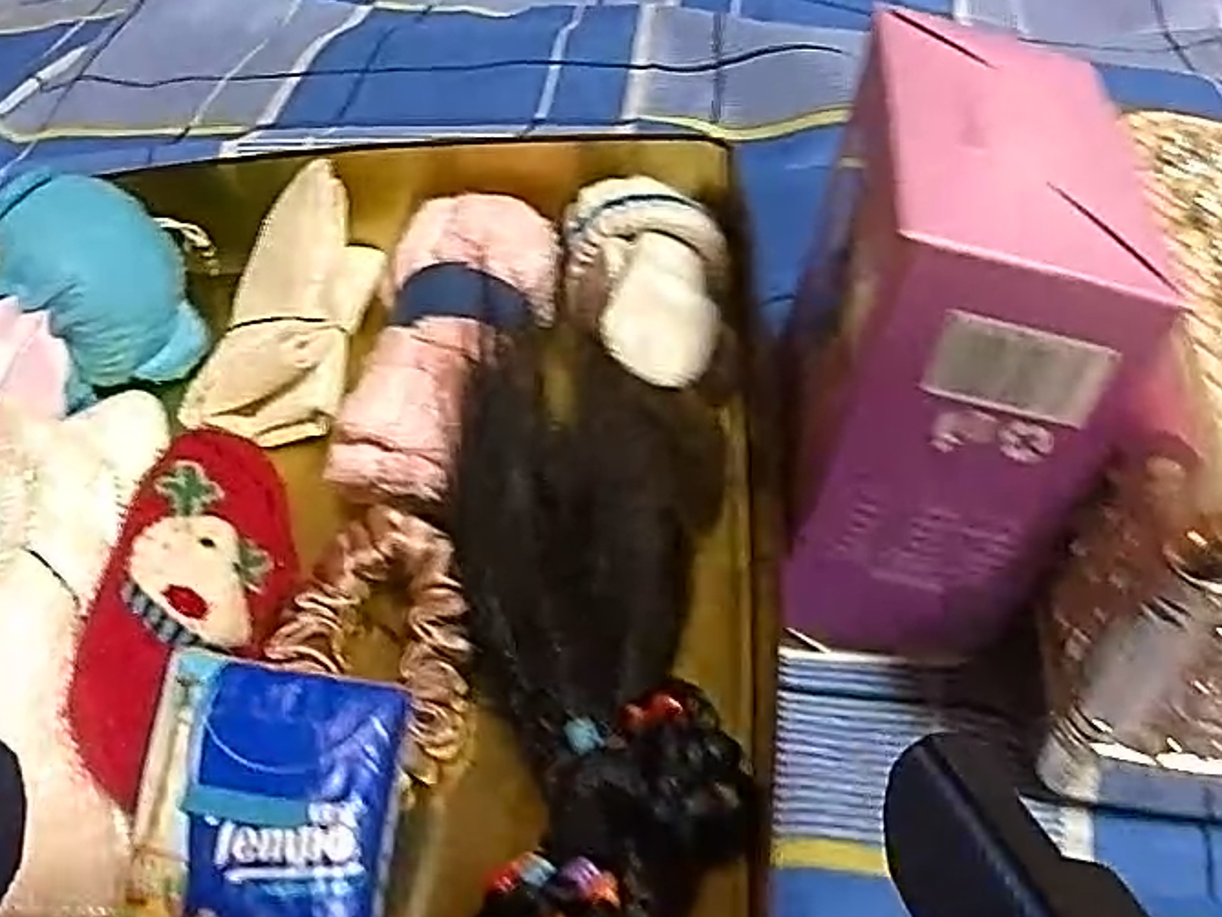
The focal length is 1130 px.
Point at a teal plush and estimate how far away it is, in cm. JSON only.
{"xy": [79, 253], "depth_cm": 35.6}
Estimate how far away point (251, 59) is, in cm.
58.1
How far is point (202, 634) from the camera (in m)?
0.261
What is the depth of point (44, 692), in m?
0.261
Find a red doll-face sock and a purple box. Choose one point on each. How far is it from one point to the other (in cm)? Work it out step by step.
Red doll-face sock: pixel (202, 568), depth ≈ 26.6 cm
Purple box: pixel (985, 302), depth ≈ 18.7 cm
Gap across the image ≈ 16.6 cm
Depth gap = 26.6 - 18.7 = 7.9 cm
Total distance = √(gap across the image² + depth gap²) = √(16.6² + 7.9²) = 18.4 cm
